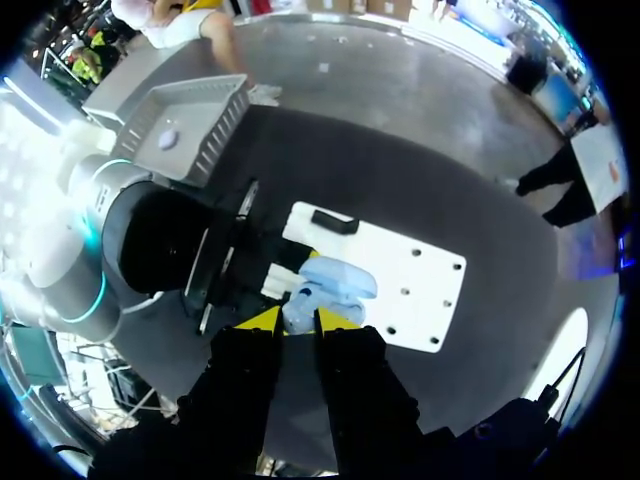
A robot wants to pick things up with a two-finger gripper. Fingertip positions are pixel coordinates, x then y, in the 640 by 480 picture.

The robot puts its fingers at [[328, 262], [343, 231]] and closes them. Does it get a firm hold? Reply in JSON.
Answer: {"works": false, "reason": "finger_hits_object"}

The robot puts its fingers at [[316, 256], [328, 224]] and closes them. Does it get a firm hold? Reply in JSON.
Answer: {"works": false, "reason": "finger_hits_object"}

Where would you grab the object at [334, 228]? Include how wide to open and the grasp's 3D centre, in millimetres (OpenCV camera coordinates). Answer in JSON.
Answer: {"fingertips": [[329, 239], [338, 213]], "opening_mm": 40, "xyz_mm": [38, -10, 301]}

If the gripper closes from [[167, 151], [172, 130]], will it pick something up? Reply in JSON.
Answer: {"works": true}

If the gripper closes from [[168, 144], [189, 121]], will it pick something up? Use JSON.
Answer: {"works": false, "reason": "finger_hits_object"}

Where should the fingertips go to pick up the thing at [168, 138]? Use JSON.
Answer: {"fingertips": [[159, 152], [179, 128]]}

